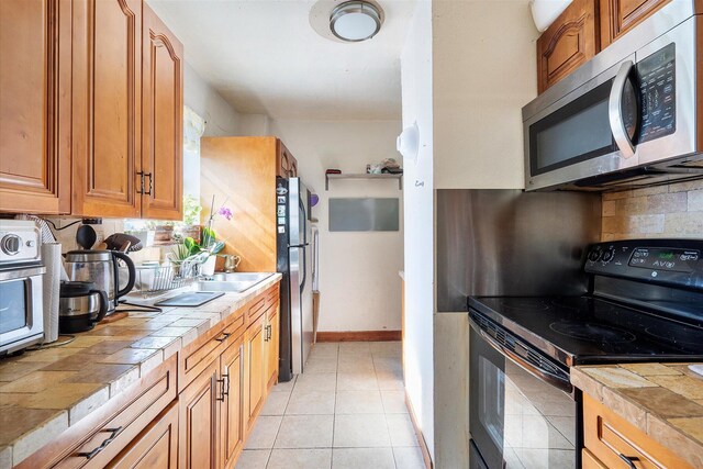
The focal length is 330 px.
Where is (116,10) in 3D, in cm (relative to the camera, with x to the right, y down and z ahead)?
(-87, -83, 122)

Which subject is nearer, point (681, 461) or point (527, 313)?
point (681, 461)

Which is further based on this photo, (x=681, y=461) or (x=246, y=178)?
(x=246, y=178)

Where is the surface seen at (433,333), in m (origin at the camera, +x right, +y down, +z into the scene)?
(0.38, 0.46, 1.55)

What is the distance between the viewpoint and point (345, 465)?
1.71 meters

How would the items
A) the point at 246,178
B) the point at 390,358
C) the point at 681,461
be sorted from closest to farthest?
1. the point at 681,461
2. the point at 246,178
3. the point at 390,358

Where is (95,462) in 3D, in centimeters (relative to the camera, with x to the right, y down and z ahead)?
(-55, 49, 71)

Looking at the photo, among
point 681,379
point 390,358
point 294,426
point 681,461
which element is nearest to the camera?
point 681,461

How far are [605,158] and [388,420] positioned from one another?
187 cm

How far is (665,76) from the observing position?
2.77ft

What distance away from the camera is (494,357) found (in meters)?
1.25

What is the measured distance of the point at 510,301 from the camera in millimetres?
1441

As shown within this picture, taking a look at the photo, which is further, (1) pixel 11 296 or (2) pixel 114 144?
(2) pixel 114 144

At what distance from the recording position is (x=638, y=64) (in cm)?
92

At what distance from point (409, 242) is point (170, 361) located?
1509 mm

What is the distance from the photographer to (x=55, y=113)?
95cm

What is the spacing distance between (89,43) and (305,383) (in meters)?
2.42

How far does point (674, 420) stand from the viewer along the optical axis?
0.58 meters

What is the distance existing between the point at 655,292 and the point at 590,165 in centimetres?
53

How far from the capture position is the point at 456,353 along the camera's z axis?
153 cm

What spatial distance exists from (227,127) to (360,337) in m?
2.57

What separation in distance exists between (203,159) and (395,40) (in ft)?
5.60

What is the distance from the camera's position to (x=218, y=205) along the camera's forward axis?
2.67m
